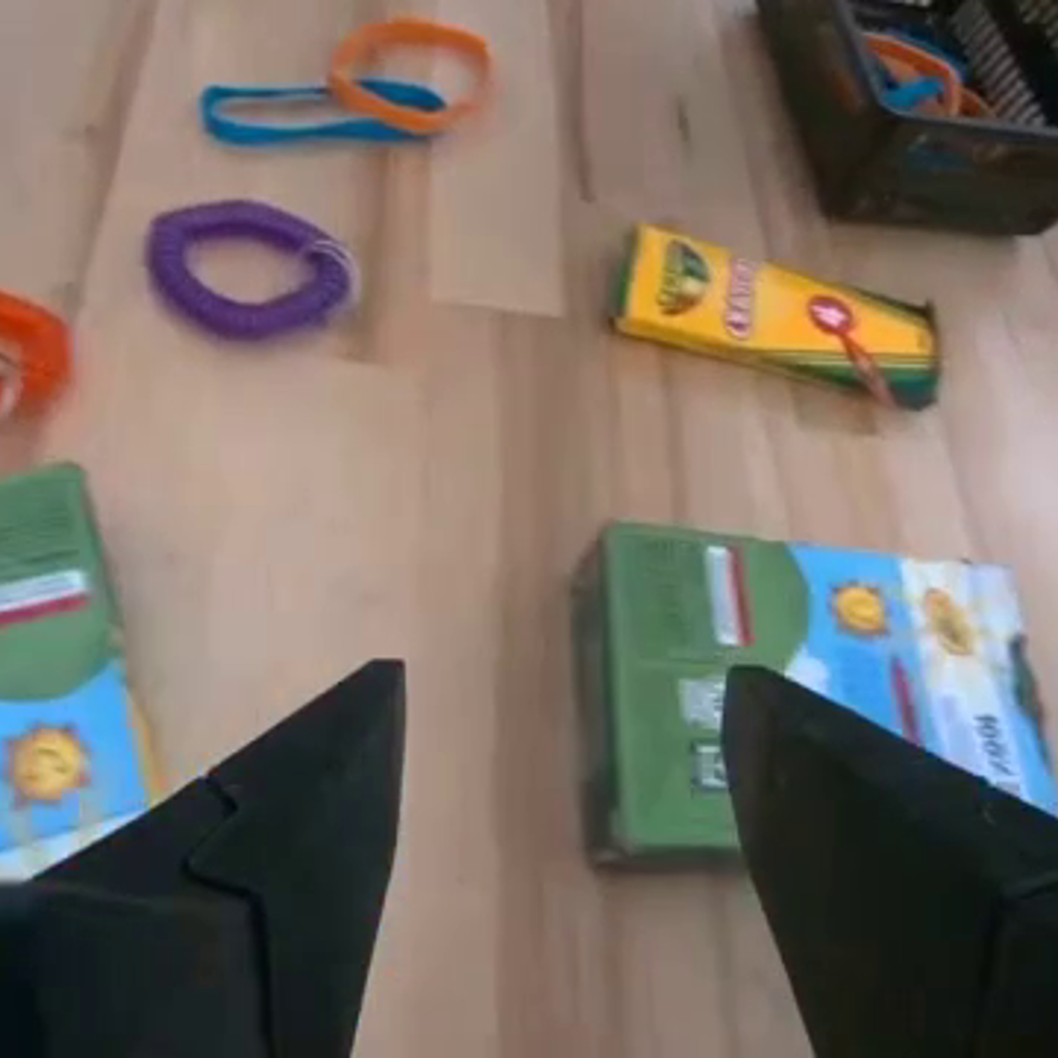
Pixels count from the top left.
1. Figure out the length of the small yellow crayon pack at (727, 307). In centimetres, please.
My estimate is 9.9 centimeters.
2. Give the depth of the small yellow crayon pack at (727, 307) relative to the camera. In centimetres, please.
28.0 centimeters, roughly.
